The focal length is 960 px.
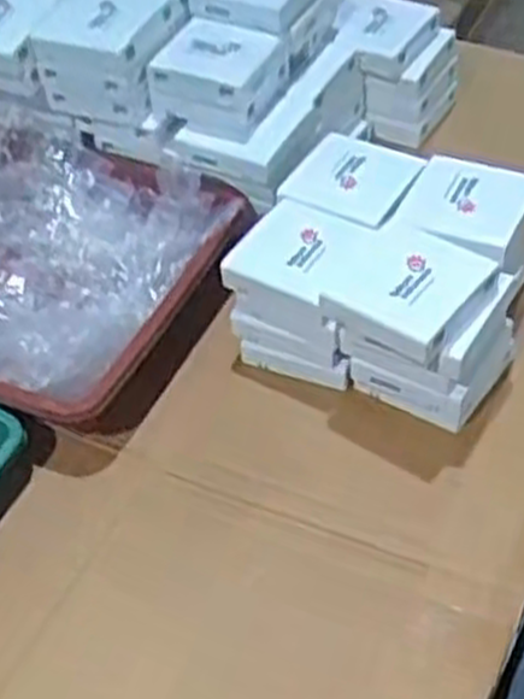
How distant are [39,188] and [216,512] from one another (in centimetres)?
33.4

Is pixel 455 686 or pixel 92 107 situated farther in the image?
pixel 92 107

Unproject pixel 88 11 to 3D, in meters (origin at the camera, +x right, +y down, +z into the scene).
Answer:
(-0.132, -0.252, 0.788)

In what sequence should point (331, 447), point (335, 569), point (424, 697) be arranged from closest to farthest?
1. point (424, 697)
2. point (335, 569)
3. point (331, 447)

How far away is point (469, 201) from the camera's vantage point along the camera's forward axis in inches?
28.15

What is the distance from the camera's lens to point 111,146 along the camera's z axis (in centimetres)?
82.2

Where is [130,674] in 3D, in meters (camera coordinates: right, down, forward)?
(-0.080, 0.196, 0.562)

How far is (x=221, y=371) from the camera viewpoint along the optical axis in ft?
2.39

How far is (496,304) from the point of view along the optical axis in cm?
65.5

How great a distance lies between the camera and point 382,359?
0.66m

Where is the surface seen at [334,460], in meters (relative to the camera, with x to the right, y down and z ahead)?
(0.051, 0.078, 0.671)

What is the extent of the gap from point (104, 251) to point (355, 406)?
233mm

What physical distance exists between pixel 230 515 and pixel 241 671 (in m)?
0.12

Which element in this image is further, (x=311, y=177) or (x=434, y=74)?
(x=434, y=74)

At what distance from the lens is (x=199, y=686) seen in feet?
1.84

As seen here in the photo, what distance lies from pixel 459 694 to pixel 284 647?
10.8cm

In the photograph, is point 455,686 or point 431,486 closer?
point 455,686

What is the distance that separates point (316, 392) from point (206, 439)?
0.290ft

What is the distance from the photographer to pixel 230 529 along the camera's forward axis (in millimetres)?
635

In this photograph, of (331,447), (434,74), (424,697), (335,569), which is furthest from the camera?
(434,74)

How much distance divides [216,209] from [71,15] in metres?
0.18

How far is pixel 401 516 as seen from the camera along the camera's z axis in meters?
0.64

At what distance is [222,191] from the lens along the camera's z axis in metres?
0.78
